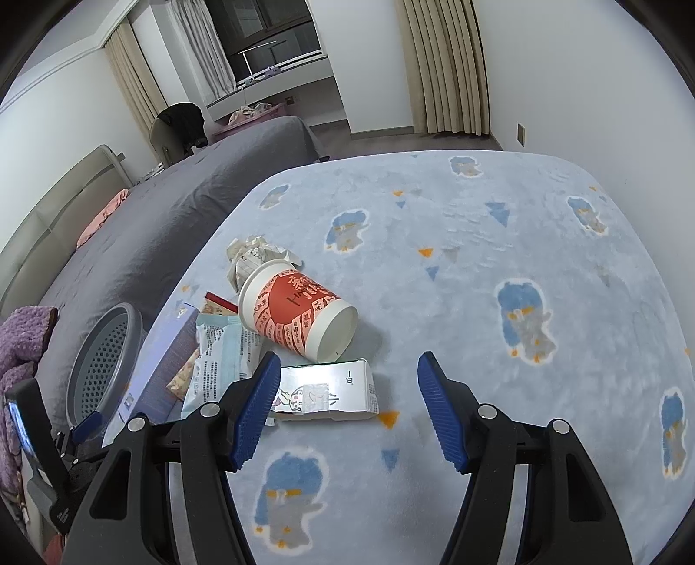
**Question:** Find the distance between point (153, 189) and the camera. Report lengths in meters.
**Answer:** 1.024

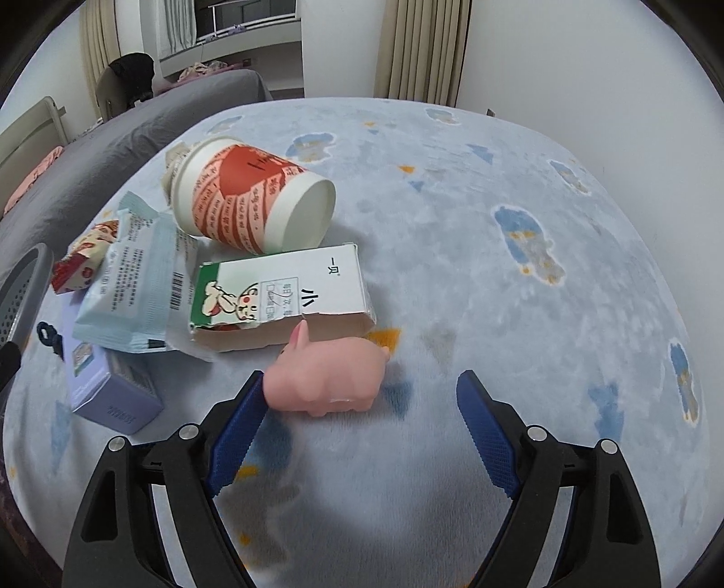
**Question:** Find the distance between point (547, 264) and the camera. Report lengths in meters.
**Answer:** 0.171

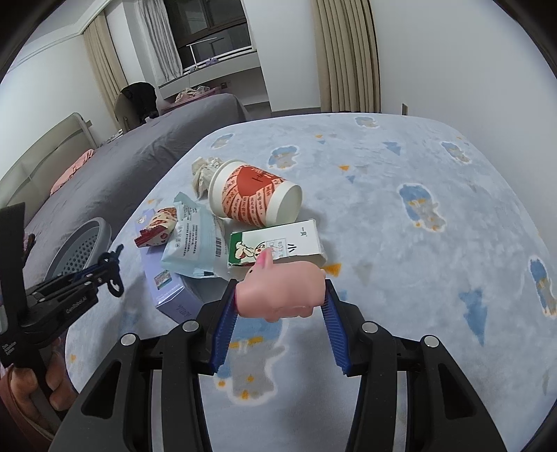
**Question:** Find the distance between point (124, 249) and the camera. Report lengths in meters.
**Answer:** 0.268

